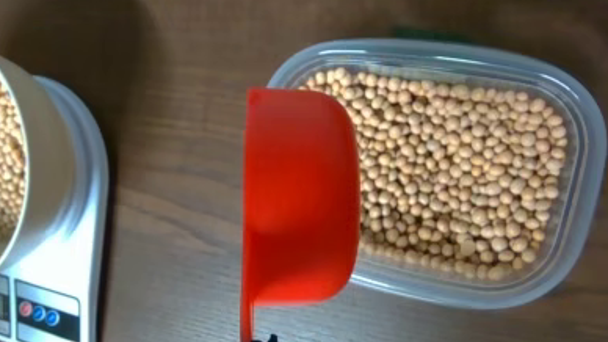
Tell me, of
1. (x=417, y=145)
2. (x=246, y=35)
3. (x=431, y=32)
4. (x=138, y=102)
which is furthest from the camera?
(x=138, y=102)

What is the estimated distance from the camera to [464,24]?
1.031ft

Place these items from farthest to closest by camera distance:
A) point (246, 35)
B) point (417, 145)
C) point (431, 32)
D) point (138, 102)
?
point (138, 102), point (246, 35), point (431, 32), point (417, 145)

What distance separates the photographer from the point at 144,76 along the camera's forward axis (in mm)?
370

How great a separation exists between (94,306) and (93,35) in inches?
8.23

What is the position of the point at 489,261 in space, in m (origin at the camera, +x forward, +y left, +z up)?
(0.261, -0.091, -0.045)

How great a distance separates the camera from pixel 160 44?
367 millimetres

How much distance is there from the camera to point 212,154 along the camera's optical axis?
1.169ft

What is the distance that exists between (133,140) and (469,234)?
24.1 cm

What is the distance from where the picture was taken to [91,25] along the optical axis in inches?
15.05

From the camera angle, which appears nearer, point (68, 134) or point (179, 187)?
point (68, 134)

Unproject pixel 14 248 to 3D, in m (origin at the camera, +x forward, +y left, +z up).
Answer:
(0.285, 0.174, -0.046)

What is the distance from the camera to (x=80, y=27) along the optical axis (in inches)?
15.15

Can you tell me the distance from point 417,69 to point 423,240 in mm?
88

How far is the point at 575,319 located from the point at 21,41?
441 mm

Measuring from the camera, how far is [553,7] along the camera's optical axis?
303 mm

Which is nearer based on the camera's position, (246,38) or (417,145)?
(417,145)

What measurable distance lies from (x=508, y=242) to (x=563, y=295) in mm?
71

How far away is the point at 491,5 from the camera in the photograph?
12.24 inches

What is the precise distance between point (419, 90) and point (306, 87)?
0.06 m

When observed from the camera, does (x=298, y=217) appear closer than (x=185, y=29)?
Yes

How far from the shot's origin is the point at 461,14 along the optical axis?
12.40 inches

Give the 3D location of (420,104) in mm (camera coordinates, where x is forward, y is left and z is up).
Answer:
(276, -59, 34)
